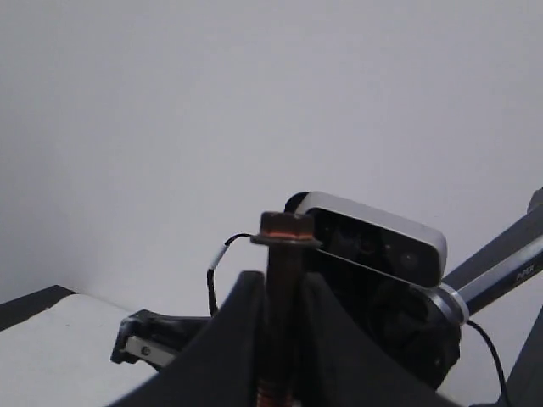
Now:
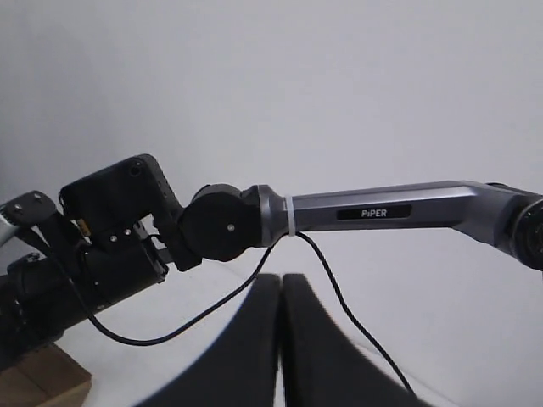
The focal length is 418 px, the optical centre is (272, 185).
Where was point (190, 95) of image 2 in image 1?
[30, 94]
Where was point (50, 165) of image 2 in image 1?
out of view
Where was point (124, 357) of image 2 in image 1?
out of view
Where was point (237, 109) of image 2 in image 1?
[92, 110]
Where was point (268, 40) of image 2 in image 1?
[120, 28]
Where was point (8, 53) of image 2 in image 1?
out of view
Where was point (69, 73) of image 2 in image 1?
out of view
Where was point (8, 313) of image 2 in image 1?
on the gripper
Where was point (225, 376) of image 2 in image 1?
on the gripper
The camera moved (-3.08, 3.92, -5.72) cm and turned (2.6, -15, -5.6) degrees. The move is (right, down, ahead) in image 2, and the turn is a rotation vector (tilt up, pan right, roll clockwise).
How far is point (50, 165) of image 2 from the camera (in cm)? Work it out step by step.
In image 1: out of view, so can't triangulate
Depth ~ 111.1 cm
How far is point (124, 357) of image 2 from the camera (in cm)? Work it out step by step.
In image 1: out of view, so can't triangulate
Depth ~ 50.6 cm
